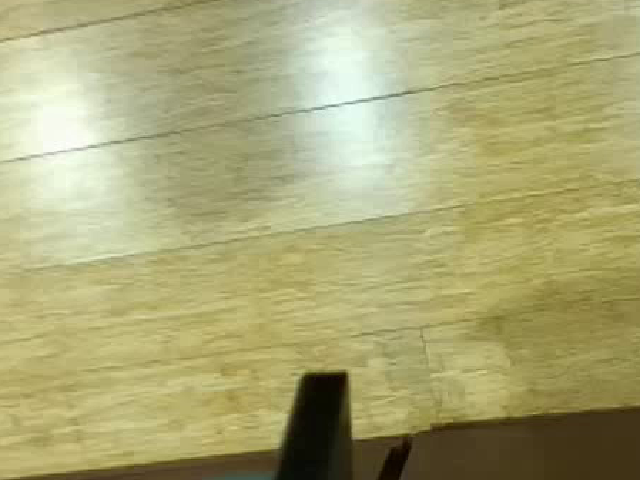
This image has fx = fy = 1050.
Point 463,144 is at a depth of 1157 millimeters.
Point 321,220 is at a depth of 1213 millimeters.
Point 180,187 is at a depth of 1241 millimeters.
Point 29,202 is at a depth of 1279 millimeters.
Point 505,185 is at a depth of 1156 millimeters.
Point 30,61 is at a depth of 1237 millimeters.
